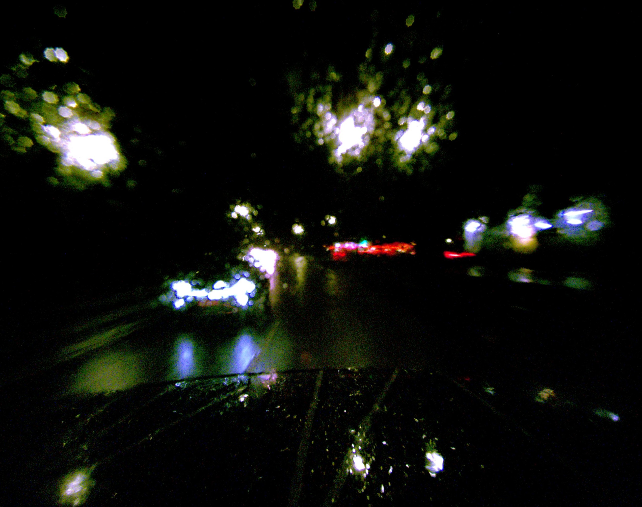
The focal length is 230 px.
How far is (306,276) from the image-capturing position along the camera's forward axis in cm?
1598

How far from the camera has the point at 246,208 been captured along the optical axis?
31.8 meters

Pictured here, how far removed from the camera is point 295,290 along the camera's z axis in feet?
33.5

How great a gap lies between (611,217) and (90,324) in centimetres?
4062

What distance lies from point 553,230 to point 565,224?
1.33 meters

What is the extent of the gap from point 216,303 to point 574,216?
121ft

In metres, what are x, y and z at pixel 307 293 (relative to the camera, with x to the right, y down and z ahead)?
(-0.61, 1.56, 9.49)

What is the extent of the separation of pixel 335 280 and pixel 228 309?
8206 millimetres

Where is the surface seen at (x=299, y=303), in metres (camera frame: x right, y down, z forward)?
(-0.78, 1.60, 7.67)

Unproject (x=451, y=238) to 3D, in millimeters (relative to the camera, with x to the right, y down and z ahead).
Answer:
(12922, -1748, 22600)

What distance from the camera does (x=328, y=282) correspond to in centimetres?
1218

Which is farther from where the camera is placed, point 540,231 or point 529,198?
point 540,231

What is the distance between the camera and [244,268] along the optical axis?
732 centimetres

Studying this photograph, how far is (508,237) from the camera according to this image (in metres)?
32.6

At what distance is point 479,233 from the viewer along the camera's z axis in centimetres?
3698

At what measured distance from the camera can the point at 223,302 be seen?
5.45m

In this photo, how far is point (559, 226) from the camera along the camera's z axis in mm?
26420

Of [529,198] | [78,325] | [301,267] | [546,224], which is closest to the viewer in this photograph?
[78,325]

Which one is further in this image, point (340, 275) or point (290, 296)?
point (340, 275)

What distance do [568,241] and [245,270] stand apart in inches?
1400

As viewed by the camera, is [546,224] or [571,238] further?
[546,224]

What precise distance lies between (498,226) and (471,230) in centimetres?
360

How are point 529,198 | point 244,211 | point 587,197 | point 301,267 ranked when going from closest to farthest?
point 587,197 → point 529,198 → point 301,267 → point 244,211
